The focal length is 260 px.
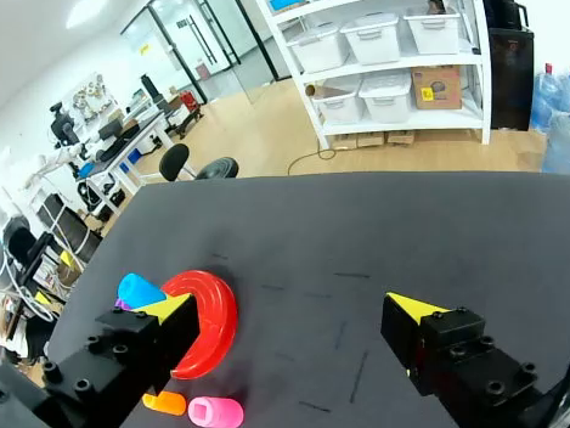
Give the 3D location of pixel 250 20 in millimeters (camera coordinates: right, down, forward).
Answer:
(-543, -2829, 2960)

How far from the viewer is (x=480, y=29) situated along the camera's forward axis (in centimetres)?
70.7

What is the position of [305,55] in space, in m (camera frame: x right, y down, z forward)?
(0.106, -0.892, 1.247)

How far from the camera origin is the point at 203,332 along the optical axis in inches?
11.66

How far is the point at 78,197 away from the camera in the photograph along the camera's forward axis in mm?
3475

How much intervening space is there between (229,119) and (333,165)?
1973mm

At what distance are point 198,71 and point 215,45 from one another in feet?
2.074

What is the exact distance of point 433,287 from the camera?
23.5cm

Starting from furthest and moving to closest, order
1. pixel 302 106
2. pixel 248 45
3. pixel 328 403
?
pixel 248 45, pixel 302 106, pixel 328 403

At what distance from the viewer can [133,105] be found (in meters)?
4.097

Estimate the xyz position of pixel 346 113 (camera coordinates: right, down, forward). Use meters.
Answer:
(0.374, -0.614, 1.457)

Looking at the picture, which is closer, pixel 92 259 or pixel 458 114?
pixel 92 259

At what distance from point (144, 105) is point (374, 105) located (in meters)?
4.007

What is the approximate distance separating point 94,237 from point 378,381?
268.3 centimetres

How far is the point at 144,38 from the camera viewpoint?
11.449 ft

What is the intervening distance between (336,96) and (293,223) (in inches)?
50.40

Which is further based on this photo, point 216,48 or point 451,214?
point 216,48

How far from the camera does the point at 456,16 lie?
2.365ft

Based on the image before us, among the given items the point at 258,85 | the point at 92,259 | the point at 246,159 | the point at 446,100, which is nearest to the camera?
the point at 92,259

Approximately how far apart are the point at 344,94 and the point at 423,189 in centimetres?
131.4

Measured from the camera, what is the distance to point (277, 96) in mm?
2931

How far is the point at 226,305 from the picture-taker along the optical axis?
318 millimetres

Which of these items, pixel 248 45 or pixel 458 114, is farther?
pixel 248 45
